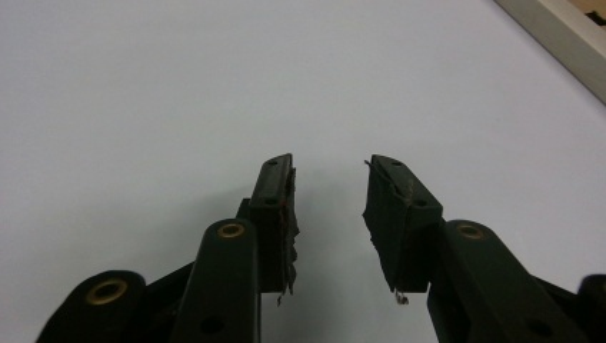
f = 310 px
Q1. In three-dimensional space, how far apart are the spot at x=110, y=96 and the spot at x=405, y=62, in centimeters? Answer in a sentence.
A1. The direct distance between the spot at x=110, y=96 and the spot at x=405, y=62 works out to 20.2 centimetres.

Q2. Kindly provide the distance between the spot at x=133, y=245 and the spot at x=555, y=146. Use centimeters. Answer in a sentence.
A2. The segment joining the spot at x=133, y=245 and the spot at x=555, y=146 has a length of 25.1 centimetres.

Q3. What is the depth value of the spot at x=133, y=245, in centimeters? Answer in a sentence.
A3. The spot at x=133, y=245 sits 14.6 centimetres from the camera.

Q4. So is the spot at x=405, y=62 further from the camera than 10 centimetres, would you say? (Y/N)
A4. Y

